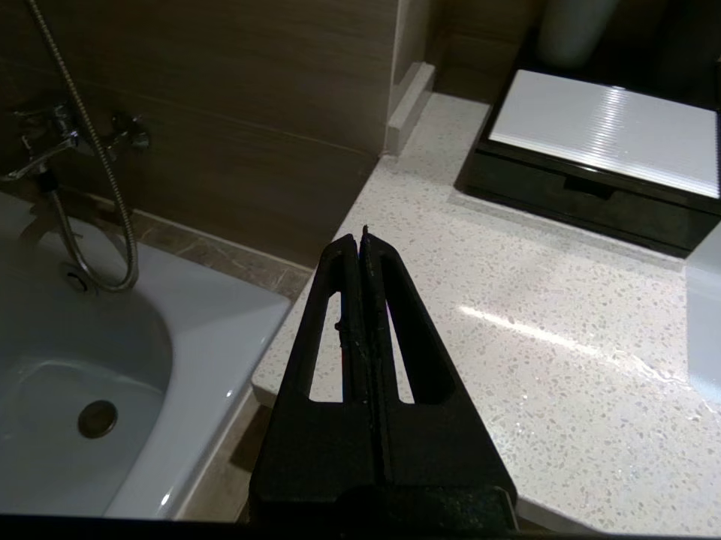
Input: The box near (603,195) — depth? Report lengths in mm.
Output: I'd say 462 millimetres.
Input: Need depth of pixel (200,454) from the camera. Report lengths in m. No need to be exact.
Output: It's about 0.57 metres away.
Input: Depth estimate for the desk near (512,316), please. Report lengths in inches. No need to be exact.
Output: The depth is 17 inches.
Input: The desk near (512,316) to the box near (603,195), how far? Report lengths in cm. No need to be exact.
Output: I'd say 14 centimetres.
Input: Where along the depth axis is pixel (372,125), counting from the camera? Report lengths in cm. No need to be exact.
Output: 53 centimetres or so.
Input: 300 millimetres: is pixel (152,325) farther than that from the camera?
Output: yep
